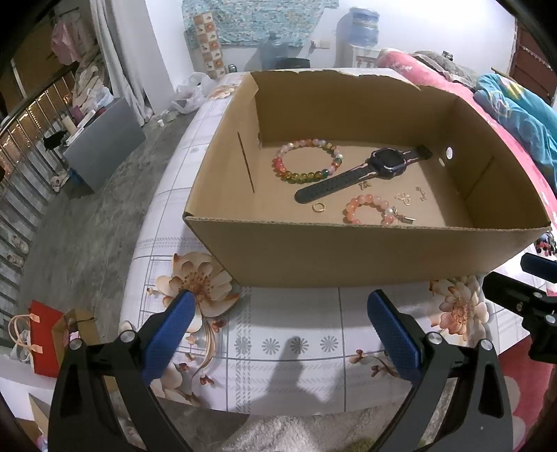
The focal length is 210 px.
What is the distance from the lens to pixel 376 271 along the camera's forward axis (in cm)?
13.7

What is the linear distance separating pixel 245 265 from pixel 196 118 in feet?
1.207

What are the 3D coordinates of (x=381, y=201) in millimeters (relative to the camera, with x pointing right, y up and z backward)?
(112, 37, -213)

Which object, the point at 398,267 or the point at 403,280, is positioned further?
the point at 403,280

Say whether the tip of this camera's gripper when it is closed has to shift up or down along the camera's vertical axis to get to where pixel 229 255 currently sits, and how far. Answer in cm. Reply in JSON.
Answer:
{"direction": "up", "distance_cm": 2.2}

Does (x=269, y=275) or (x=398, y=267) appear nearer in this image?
(x=398, y=267)

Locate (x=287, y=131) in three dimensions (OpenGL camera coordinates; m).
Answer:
(0.011, 0.142, -0.272)

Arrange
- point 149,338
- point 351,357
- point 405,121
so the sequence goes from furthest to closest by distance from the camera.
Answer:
1. point 405,121
2. point 351,357
3. point 149,338

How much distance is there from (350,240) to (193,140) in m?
0.325

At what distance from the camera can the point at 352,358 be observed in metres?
0.148

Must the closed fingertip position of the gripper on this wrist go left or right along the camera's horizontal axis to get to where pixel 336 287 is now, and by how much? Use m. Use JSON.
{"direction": "right", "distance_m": 0.051}

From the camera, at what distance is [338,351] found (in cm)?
15.4

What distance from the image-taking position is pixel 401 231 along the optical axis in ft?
0.274

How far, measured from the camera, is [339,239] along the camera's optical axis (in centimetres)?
9.5

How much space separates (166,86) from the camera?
1.203 m

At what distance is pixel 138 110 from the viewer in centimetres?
121.7

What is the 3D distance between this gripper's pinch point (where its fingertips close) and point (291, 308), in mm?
55

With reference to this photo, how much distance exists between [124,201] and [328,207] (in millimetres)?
1158

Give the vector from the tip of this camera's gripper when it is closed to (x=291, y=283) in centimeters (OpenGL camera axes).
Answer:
(1.0, -0.6, -4.2)

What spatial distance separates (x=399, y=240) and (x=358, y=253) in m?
0.025

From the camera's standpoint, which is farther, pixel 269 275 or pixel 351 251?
pixel 269 275

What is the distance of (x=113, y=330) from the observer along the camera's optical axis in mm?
610

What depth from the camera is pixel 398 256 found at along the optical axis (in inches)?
4.36

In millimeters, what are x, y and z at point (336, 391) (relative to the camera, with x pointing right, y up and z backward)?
(47, -128, -136)

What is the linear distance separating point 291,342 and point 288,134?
0.255 m

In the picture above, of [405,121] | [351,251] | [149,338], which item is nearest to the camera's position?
[149,338]

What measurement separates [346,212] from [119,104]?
1.510 m
